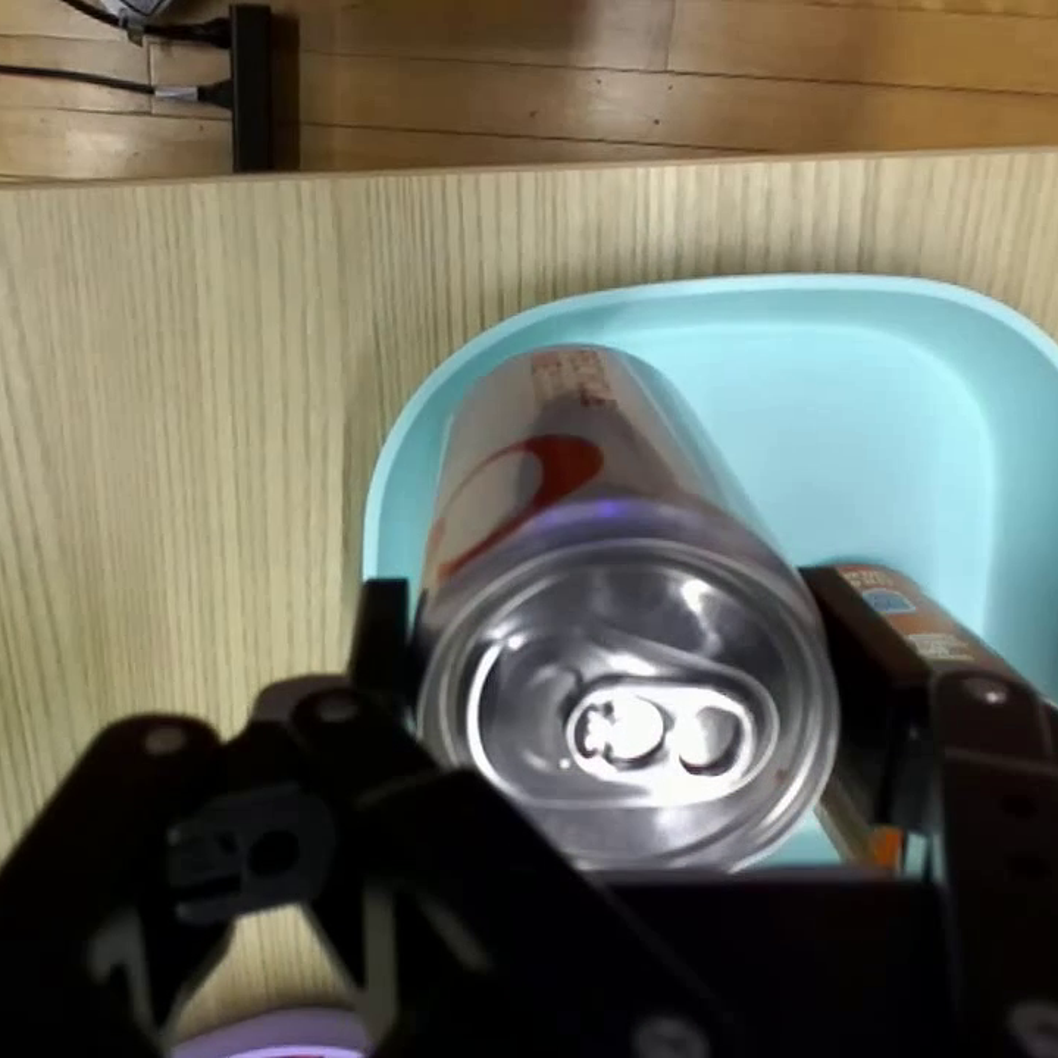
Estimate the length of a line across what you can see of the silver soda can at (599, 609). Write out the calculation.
Actual size ≈ 5.1 cm
Endpoints: (420, 609), (814, 609)
Size in pixels = 814 - 420 = 394 px
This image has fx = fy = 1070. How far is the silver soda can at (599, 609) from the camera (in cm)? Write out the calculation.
Distance = focal length × actual size / size in pixels = 1070 × 5.1 / 394 = 13.9 cm
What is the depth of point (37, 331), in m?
0.29
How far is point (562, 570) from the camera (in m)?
0.14
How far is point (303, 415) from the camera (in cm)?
29.2
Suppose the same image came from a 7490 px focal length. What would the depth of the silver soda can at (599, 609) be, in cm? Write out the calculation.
Distance = focal length × actual size / size in pixels = 7490 × 5.1 / 394 = 97.0 cm
